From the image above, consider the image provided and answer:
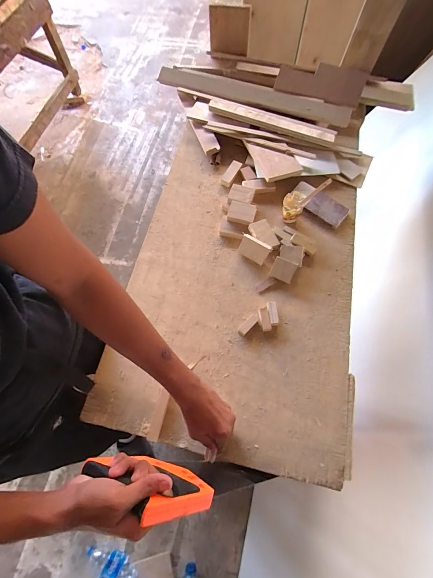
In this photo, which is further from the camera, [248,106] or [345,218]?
[248,106]

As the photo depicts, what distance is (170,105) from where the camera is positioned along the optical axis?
2.06 meters

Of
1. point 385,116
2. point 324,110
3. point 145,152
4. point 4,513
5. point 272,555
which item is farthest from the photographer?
point 145,152

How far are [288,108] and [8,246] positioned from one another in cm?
81.6

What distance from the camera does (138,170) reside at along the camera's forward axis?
1833 mm

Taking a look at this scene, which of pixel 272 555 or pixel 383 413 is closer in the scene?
pixel 383 413

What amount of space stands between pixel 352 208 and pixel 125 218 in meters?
1.38

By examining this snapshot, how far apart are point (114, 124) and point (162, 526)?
7.894 ft

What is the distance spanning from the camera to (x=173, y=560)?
1039 mm

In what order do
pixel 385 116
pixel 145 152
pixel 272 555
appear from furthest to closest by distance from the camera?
pixel 145 152 > pixel 385 116 > pixel 272 555

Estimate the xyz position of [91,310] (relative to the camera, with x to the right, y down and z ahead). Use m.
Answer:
(-0.161, 0.028, 0.350)

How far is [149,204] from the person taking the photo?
1720 mm

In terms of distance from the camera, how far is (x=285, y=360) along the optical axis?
0.58 metres

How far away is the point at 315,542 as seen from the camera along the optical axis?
0.82 m

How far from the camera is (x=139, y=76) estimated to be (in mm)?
2118

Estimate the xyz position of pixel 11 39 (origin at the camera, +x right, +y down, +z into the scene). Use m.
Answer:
(-1.072, -1.301, 1.422)

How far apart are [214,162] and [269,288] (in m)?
0.40

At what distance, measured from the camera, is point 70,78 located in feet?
6.34

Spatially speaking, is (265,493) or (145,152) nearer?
(265,493)

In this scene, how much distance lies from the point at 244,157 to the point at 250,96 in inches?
7.67

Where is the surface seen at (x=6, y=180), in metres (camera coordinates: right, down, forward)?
(-0.172, -0.089, 0.223)

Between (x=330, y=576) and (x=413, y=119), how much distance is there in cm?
153.1

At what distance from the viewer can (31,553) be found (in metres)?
1.06
